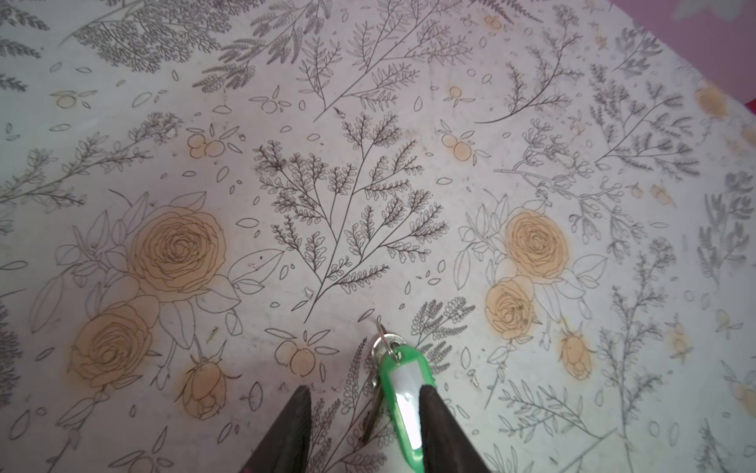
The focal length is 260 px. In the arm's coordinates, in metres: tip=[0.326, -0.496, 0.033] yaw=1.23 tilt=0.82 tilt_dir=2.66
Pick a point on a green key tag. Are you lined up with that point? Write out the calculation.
Green key tag: at (405, 375)
Where the gripper would land, going straight down: (356, 392)
Error right in the picture: about 0.021 m
Error up in the picture: about 0.006 m
Picture right, in the arm's axes = (cos(yaw), sin(yaw)) = (cos(1.23), sin(1.23)) = (0.334, 0.942)
Picture up, in the arm's axes = (-sin(yaw), cos(yaw)) = (-0.942, 0.334)
Move = error right * picture right + error up * picture up = 0.021 * (0.334, 0.942) + 0.006 * (-0.942, 0.334) = (0.001, 0.022) m
Target = tip + move = (0.326, -0.496) + (0.001, 0.022) = (0.327, -0.474) m
Length of the move = sqrt(0.001^2 + 0.022^2) = 0.022 m
Lined up (within 0.02 m)? 0.022 >= 0.02, so no
